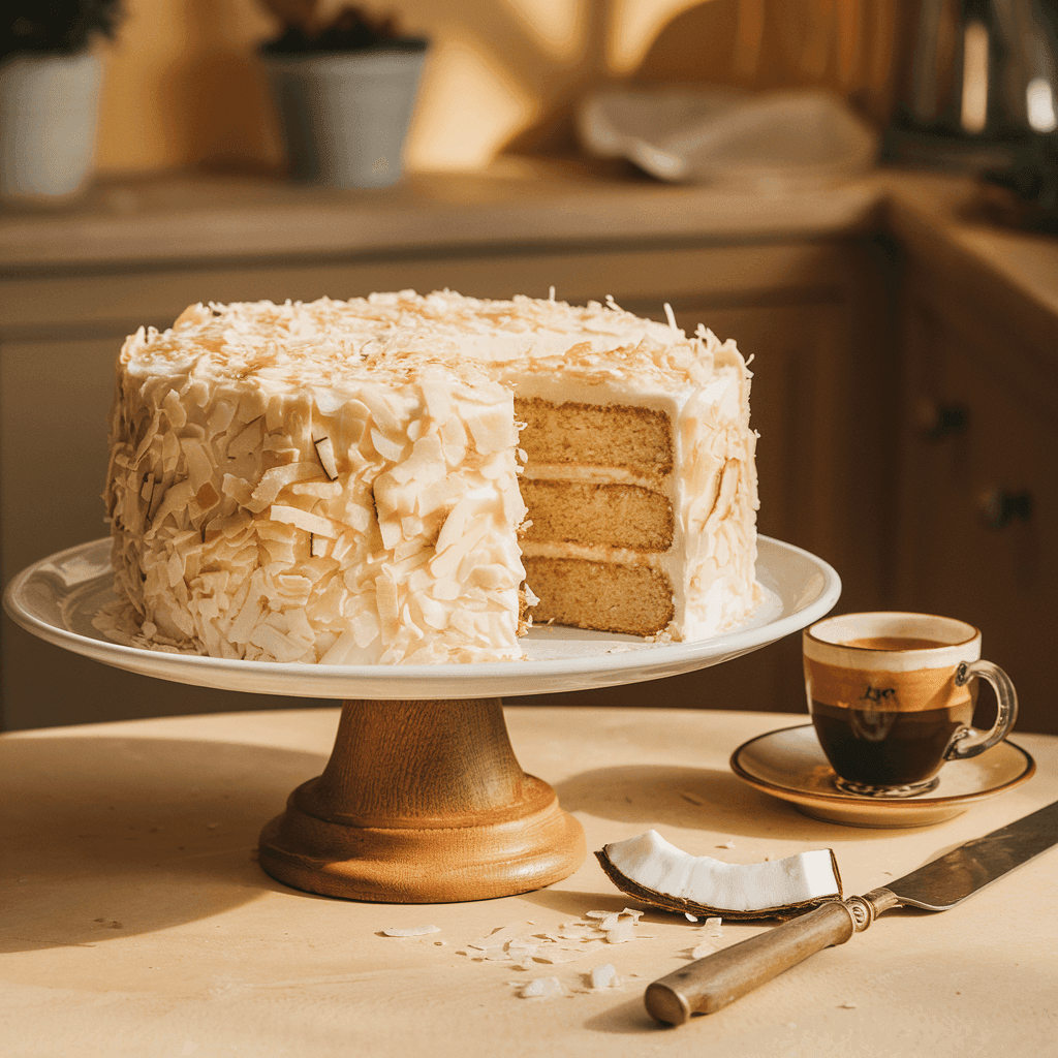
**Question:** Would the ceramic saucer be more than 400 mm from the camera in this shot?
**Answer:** Yes

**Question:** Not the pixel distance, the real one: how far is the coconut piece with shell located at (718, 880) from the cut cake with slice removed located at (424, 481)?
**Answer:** 176 mm

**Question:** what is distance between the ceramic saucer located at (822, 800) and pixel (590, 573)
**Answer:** 144 mm

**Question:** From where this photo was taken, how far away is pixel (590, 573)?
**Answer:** 1026 mm

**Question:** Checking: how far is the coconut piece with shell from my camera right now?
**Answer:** 885 mm

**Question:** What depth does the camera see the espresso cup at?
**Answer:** 937 mm

